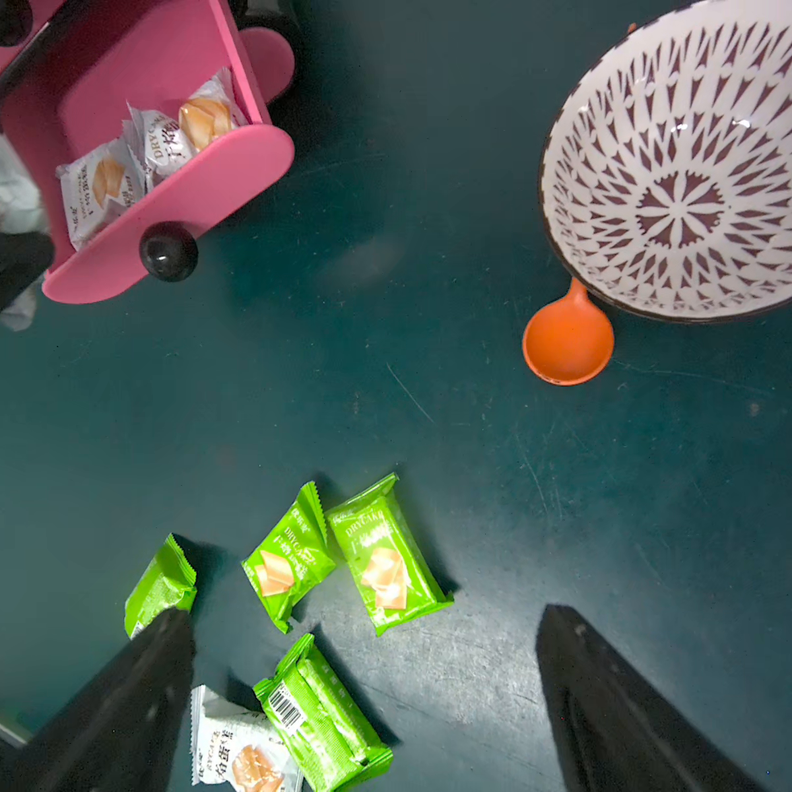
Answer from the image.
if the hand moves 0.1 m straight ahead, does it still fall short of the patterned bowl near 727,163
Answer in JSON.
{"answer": true}

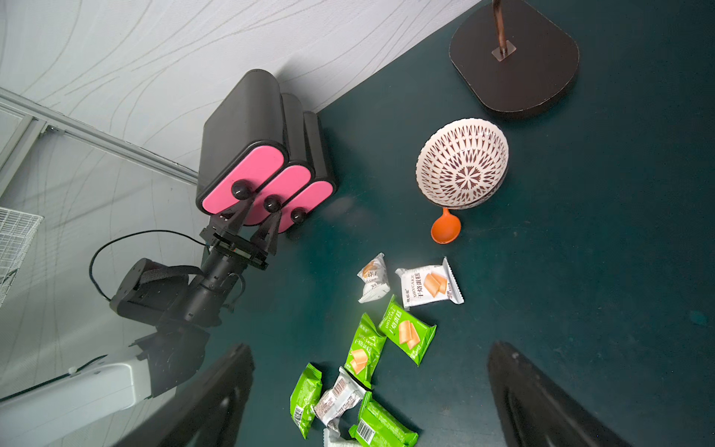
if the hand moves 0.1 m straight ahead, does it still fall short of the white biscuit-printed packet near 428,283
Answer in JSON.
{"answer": true}

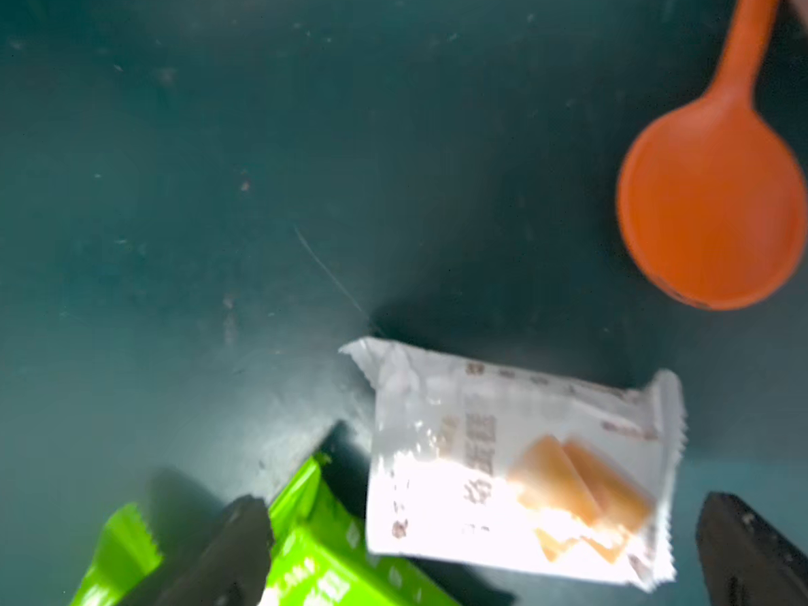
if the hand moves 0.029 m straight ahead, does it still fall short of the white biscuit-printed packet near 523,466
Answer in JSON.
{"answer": false}

